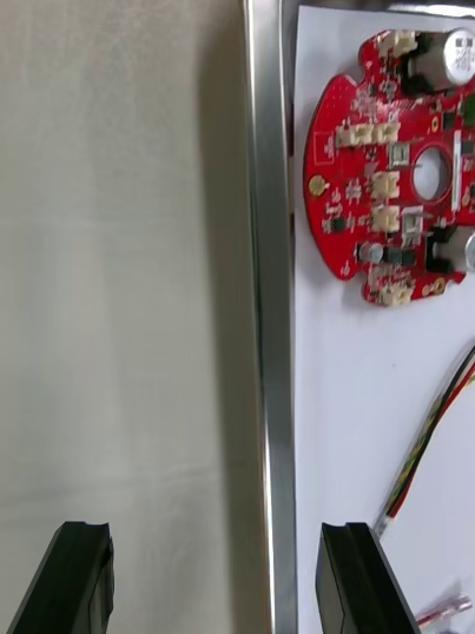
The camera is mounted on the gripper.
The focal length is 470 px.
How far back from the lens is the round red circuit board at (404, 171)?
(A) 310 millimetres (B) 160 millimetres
B

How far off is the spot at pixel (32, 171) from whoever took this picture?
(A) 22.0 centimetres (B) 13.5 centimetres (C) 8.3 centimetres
B

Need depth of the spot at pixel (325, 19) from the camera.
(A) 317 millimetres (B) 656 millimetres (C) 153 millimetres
C

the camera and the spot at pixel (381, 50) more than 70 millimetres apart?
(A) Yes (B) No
A

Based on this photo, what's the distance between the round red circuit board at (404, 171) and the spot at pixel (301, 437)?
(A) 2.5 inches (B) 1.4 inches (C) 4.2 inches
C

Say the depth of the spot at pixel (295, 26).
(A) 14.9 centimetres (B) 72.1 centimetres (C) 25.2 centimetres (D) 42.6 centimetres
A

